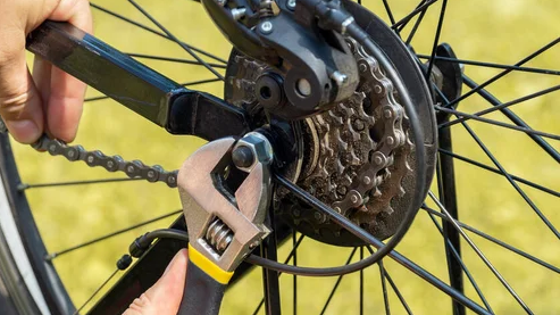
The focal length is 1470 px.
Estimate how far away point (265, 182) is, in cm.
79.6
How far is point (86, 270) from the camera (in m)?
1.433
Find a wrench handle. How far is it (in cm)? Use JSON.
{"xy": [199, 299], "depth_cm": 81.7}
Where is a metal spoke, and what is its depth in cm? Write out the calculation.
Pixel: (155, 32)
Edges: (90, 3), (226, 63)
Size in the image = √((226 − 90)² + (63 − 3)²) = 149 px
Real size ≈ 11.3 cm
Distance from the camera = focal length × real size / size in the image = 1470 × 11.3 / 149 = 111.5 cm
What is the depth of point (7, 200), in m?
1.155
